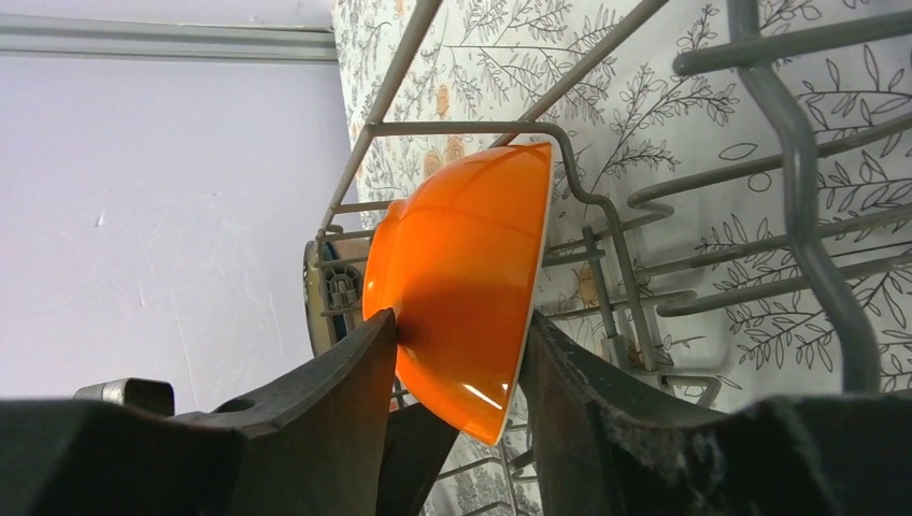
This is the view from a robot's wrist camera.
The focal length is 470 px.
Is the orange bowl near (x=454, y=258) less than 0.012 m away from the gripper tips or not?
No
